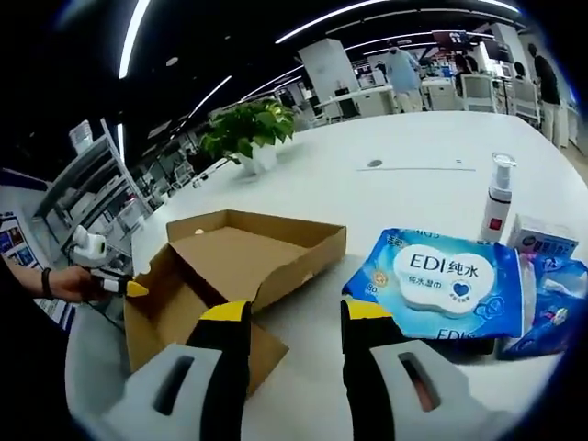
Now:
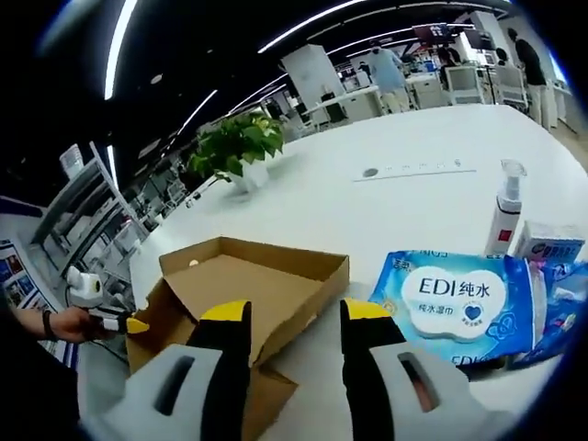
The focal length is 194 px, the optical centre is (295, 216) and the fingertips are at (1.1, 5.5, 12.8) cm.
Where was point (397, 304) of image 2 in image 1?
[388, 275]
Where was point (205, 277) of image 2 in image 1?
[210, 245]
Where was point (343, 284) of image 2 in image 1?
[339, 253]
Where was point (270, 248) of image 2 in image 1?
[275, 219]
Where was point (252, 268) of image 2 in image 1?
[256, 239]
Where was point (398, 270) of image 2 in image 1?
[391, 246]
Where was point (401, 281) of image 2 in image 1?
[394, 255]
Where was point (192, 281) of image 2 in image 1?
[198, 248]
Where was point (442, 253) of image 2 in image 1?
[434, 234]
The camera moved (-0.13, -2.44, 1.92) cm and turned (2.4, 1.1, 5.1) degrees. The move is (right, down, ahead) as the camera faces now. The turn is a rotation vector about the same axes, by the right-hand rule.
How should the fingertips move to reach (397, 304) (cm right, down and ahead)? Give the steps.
Match in image 1: (388, 275)
Lens distortion: too large to triangulate
Estimated depth ≈ 14.3 cm
Right of the camera ≈ 9.1 cm
Down from the camera ≈ 7.8 cm
Offset = (right, down, depth) - fingertips = (9.1, 7.8, 14.3) - (1.1, 5.5, 12.8) = (8.0, 2.3, 1.5) cm
Would the fingertips close on that exact spot? no
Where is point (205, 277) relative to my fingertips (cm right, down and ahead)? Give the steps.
Match in image 1: (210, 245)
Lens distortion: too large to triangulate
Estimated depth ≈ 29.5 cm
Right of the camera ≈ -15.3 cm
Down from the camera ≈ 10.3 cm
Offset = (right, down, depth) - fingertips = (-15.3, 10.3, 29.5) - (1.1, 5.5, 12.8) = (-16.4, 4.8, 16.7) cm
Would the fingertips close on that exact spot? no
